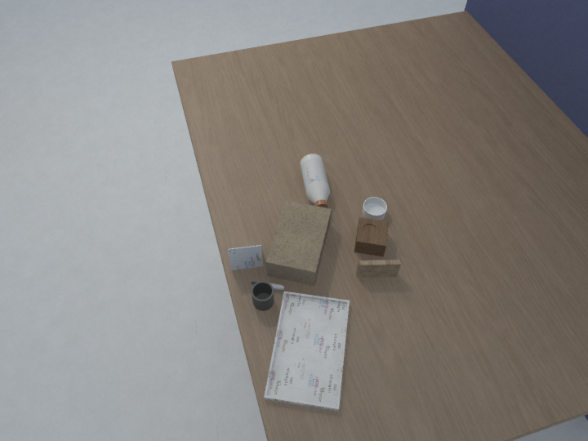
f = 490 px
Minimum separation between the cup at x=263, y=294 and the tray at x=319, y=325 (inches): 0.7 inches
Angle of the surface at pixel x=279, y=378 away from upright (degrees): 90 degrees
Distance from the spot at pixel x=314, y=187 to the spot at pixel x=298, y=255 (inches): 7.6 inches
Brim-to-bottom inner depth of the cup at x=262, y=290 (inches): 1.7 inches
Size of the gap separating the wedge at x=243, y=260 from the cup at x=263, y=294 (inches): 2.4 inches
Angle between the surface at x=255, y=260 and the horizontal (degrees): 90 degrees
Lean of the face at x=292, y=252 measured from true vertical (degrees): 90 degrees
